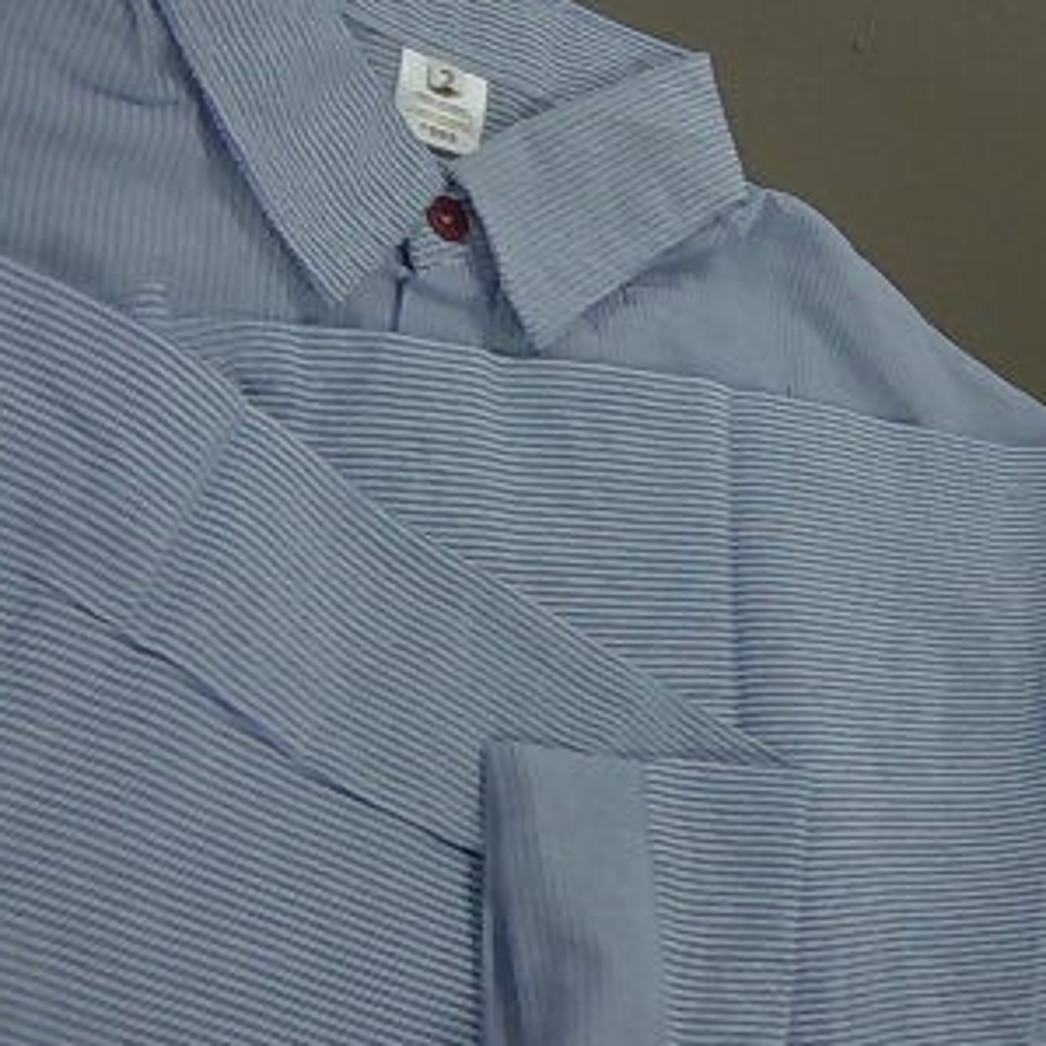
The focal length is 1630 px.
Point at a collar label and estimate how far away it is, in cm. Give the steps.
Location: (435, 110)
Opposite edges: (397, 91), (484, 120)
Size in the image = √((484 - 397)² + (120 - 91)²) = 92 px
True size ≈ 2.4 cm
Depth = focal length × true size / size in the image = 1630 × 2.4 / 92 = 42.5 cm
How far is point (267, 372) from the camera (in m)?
0.385
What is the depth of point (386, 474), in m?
0.397
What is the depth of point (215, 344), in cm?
37.8
